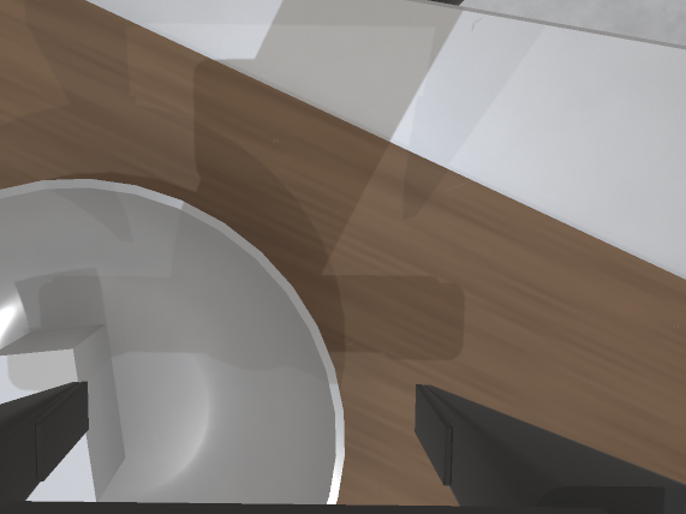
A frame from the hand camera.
From where the picture was taken, the bowl located at (168, 315) is about 23.2cm away.
A string stretched from the block located at (57, 366) to the bowl located at (168, 315) would measure 4.8cm.
distance from the spot at (239, 394) to the spot at (197, 144) is roughly 10.1cm
Of the block located at (57, 366) and the spot at (239, 394), the shallower in depth is the block located at (57, 366).
Seen from the camera, the spot at (197, 144) lies at a depth of 22.8cm.
In this image, the depth of the spot at (83, 476) is roughly 20.2cm.
distance from the spot at (165, 24) to the spot at (494, 311) is roughly 17.1cm
From the viewpoint of this photo, the spot at (176, 12) is 22.3cm away.
